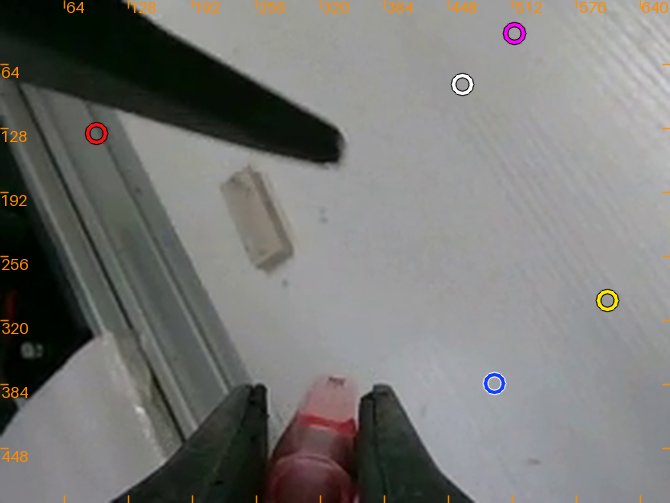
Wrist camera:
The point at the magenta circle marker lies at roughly 44.7cm from the camera.
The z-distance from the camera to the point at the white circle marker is 45.8cm.
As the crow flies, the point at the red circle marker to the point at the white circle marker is 25.2cm.
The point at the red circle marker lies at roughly 60.1cm from the camera.
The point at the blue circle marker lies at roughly 42.6cm from the camera.
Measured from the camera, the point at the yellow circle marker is 40.3cm away.
